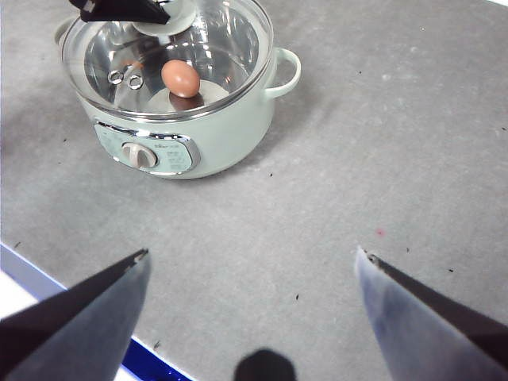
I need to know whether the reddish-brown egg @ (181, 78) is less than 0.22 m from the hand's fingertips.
Nope.
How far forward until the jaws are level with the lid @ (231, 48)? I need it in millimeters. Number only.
402
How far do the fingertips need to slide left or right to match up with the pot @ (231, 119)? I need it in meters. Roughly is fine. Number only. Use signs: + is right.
-0.03
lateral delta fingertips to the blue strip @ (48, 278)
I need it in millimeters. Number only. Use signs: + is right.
-247
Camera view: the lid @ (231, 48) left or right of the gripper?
left
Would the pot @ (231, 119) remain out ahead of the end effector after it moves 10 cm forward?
Yep.
